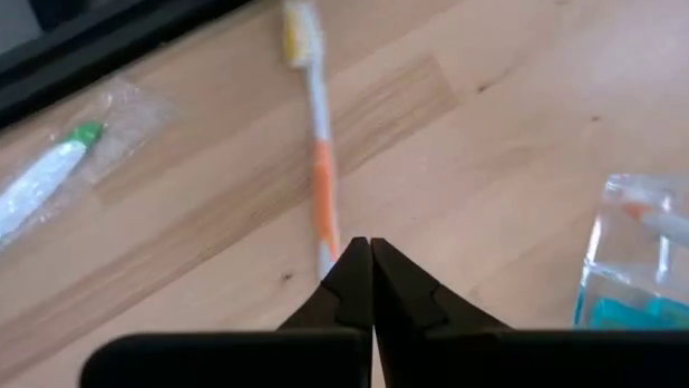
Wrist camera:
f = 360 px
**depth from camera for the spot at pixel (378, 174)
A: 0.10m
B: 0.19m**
B

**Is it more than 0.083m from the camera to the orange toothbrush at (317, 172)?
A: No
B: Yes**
B

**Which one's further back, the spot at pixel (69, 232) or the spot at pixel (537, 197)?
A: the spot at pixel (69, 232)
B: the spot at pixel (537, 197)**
B

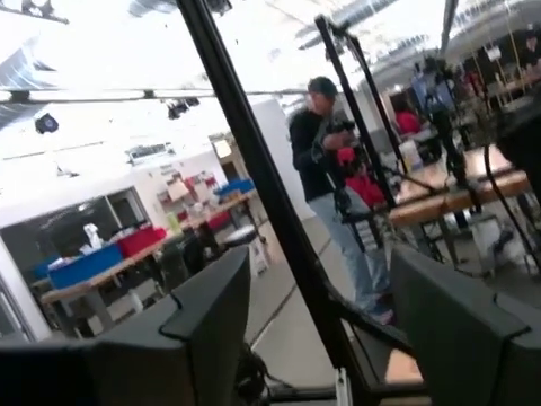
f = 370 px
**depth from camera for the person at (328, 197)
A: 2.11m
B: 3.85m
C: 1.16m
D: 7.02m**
A

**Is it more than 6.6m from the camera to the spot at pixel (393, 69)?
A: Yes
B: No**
B

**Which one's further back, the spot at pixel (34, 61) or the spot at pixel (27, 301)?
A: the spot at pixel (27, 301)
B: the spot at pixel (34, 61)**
A

